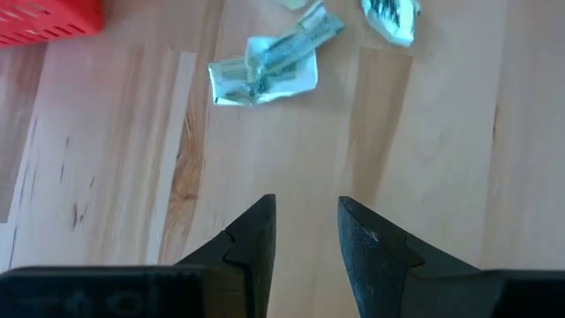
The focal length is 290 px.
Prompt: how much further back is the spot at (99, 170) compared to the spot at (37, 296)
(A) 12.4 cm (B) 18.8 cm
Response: (A) 12.4 cm

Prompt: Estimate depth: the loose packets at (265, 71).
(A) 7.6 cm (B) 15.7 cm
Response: (B) 15.7 cm

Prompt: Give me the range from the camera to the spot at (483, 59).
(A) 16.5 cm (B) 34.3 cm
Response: (A) 16.5 cm

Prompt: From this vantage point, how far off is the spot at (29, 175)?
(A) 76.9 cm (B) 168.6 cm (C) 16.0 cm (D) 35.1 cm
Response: (C) 16.0 cm

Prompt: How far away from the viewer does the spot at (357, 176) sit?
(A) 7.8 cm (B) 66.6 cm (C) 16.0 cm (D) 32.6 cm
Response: (C) 16.0 cm

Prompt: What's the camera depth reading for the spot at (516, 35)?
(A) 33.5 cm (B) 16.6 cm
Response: (B) 16.6 cm

